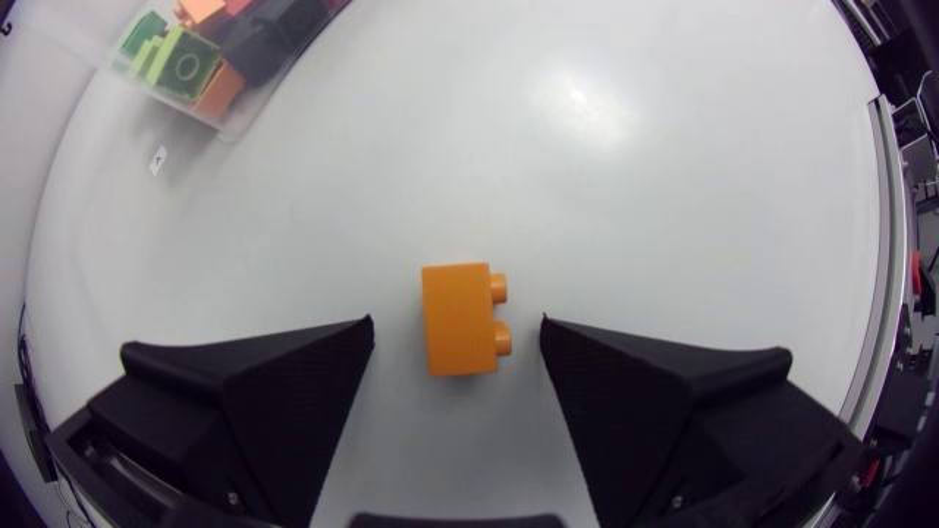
(1) For a two-finger grasp, how wide is the small orange plastic duplo brick located at (458, 319), in cm? Return JSON.
Solution: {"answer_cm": 1.9}
(2) I want to know how far the small orange plastic duplo brick located at (458, 319) is from the camera. Answer in cm. Return JSON.
Solution: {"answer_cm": 9.1}
